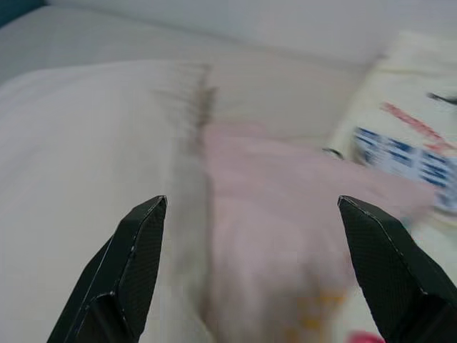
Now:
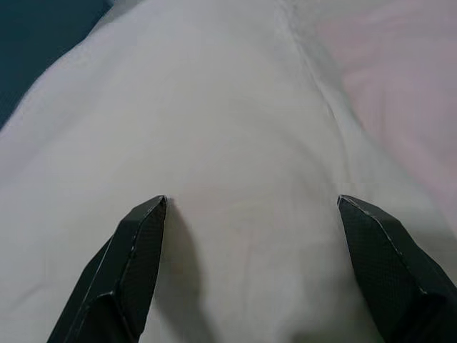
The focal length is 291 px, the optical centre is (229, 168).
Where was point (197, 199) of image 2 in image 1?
hidden
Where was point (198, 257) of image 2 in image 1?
out of view
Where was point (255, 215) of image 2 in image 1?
hidden
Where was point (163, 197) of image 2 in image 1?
on the gripper
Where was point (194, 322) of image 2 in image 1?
out of view
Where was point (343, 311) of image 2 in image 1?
out of view
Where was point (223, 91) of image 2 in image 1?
hidden
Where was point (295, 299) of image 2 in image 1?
out of view
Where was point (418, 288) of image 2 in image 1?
on the gripper
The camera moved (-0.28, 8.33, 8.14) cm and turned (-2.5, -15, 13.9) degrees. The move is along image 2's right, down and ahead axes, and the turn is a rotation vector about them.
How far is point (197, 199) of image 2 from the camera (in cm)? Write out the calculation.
Same point in image 1: hidden, so can't triangulate
Estimated depth ≈ 11.1 cm
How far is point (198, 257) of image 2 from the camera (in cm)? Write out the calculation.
Same point in image 1: out of view, so can't triangulate
Estimated depth ≈ 10.2 cm
